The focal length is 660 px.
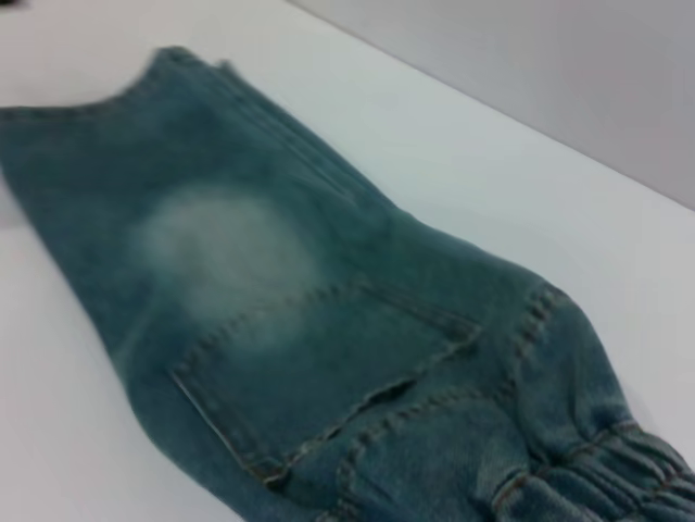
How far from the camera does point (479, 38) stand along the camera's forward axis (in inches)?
17.10

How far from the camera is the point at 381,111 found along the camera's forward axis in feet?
1.58

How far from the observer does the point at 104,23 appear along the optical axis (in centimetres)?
58.9

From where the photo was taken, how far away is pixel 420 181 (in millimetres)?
436

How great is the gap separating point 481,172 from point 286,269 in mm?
147

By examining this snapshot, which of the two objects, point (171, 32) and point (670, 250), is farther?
point (171, 32)

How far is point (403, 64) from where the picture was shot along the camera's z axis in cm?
51.1

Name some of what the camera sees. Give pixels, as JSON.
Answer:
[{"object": "stitched back pocket", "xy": [326, 375]}]

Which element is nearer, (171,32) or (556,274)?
(556,274)

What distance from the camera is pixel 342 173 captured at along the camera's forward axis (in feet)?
1.46

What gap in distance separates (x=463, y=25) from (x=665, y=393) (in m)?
0.26

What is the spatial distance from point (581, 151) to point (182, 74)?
310 millimetres

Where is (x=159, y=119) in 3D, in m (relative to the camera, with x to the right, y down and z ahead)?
(-0.147, -0.108, 0.496)

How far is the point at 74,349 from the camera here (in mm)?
377

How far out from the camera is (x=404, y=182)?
0.44 metres

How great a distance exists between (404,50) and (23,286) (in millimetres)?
313

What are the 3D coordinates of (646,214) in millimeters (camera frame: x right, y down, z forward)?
(176, -29, 401)
